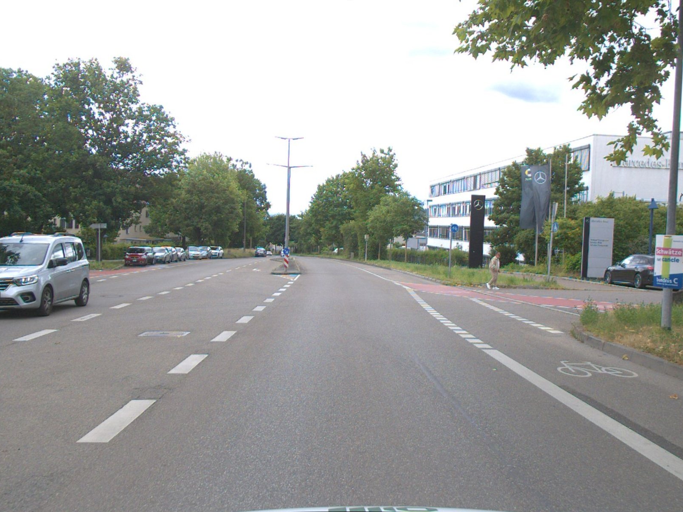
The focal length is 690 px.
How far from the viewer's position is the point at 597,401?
706 cm

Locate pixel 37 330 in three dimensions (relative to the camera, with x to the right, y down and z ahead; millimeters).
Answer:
(-5613, 1303, 12789)

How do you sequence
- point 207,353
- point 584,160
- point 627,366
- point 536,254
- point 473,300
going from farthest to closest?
point 584,160
point 536,254
point 473,300
point 207,353
point 627,366

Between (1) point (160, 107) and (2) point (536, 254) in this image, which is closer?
(2) point (536, 254)

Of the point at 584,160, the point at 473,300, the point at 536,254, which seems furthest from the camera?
the point at 584,160

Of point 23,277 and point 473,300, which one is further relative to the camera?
point 473,300

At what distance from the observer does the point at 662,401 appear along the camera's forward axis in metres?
7.16

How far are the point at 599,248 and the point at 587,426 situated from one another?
106 ft

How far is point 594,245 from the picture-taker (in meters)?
35.4

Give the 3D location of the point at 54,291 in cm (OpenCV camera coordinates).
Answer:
(-661, 77, 1595)

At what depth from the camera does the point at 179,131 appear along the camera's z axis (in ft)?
191

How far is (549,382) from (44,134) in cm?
5428

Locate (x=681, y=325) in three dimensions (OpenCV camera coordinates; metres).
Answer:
(6.04, 1.17, 12.19)

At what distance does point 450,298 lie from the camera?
938 inches

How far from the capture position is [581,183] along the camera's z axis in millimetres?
58642

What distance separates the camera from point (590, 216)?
36.1 meters

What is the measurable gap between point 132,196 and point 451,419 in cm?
5215

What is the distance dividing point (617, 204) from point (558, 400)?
113 ft

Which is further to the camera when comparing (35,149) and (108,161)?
(35,149)

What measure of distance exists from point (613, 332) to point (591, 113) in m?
3.58

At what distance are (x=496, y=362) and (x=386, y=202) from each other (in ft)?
190

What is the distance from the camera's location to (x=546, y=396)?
7275mm

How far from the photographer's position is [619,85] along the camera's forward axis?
889 centimetres
